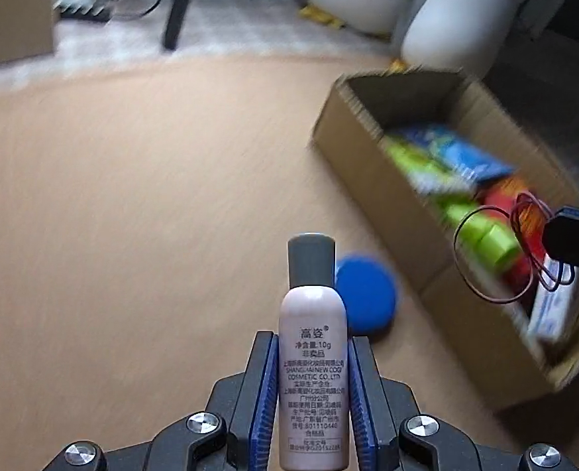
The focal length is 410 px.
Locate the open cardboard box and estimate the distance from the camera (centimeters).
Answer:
(362, 118), 26.1 centimeters

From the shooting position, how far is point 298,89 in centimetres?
36.6

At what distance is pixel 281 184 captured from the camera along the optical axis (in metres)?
0.298

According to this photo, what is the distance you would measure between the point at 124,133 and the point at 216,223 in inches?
4.17

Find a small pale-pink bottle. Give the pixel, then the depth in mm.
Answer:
(314, 370), 109 mm

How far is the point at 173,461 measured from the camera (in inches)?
2.67

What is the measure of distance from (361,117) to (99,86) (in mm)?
220

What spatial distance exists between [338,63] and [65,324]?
1.185ft

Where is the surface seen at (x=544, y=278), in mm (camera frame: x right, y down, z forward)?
(174, 29, 239)

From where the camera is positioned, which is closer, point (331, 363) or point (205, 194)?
point (331, 363)

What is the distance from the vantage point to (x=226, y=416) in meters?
0.085

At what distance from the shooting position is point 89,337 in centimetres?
20.4

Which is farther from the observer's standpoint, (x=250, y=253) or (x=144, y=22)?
(x=144, y=22)

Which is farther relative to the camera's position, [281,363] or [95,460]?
[281,363]

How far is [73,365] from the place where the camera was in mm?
193

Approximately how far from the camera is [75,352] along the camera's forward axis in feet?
0.644

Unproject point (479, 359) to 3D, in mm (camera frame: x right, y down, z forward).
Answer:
(121, 79, 233)

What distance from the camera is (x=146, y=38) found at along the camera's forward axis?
0.361 meters

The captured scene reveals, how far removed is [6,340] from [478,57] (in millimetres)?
485
